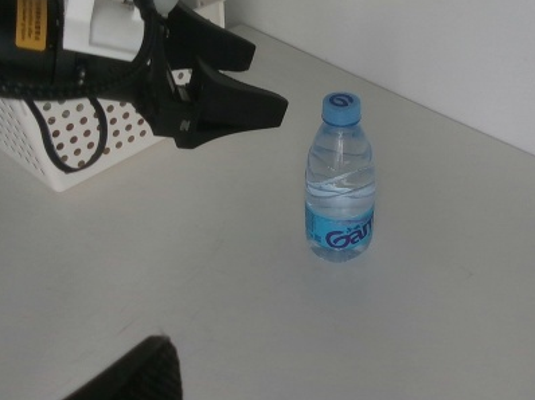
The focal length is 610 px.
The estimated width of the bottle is 0.061 m.
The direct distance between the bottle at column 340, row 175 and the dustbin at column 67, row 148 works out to 0.298 m.
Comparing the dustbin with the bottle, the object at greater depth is the dustbin.
